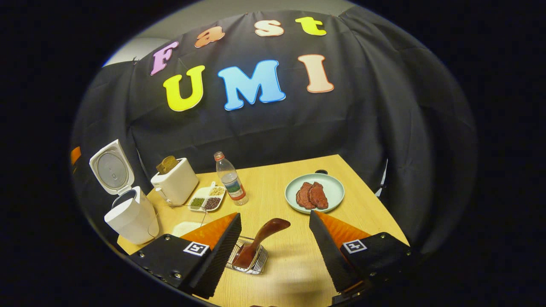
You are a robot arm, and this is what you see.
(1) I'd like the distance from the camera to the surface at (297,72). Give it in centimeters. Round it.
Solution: Relative to the camera, the surface at (297,72) sits at a depth of 59 cm.
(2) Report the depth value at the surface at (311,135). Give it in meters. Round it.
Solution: The surface at (311,135) is at a depth of 0.72 m.
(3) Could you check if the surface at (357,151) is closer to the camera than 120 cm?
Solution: Yes.
